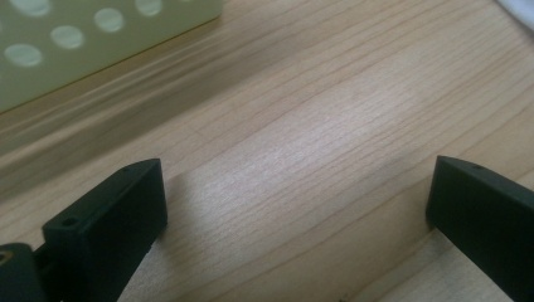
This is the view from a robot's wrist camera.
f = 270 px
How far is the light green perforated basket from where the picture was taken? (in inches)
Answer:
3.8 inches
